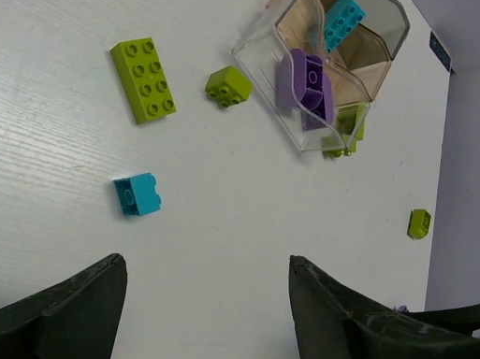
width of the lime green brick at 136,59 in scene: 3.6 centimeters
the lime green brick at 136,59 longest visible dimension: 6.2 centimeters
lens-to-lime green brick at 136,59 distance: 29.6 centimeters
